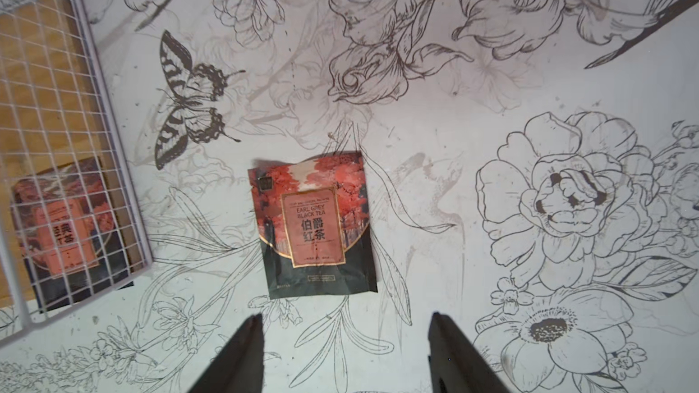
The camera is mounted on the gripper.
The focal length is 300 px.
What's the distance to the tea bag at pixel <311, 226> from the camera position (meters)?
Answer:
The tea bag at pixel <311, 226> sits about 0.207 meters away.
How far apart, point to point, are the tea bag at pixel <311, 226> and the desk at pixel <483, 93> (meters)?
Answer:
Somewhere around 0.139 meters.
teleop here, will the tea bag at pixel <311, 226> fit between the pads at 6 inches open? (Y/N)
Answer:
Y
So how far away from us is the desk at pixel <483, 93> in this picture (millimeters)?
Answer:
About 195 millimeters.
